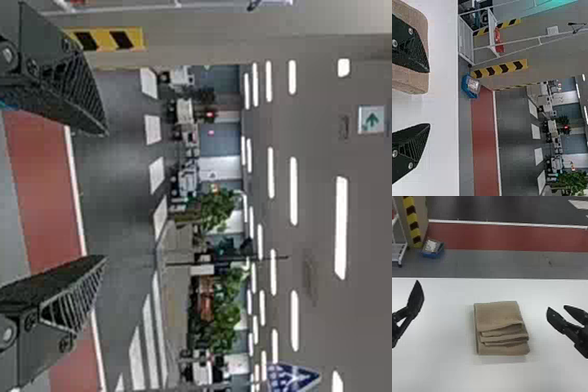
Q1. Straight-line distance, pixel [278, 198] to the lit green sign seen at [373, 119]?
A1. 5.23 meters

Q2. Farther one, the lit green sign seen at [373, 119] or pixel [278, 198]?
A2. Pixel [278, 198]

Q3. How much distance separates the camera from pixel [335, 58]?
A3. 2.52 meters

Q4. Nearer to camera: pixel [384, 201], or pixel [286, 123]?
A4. Pixel [384, 201]

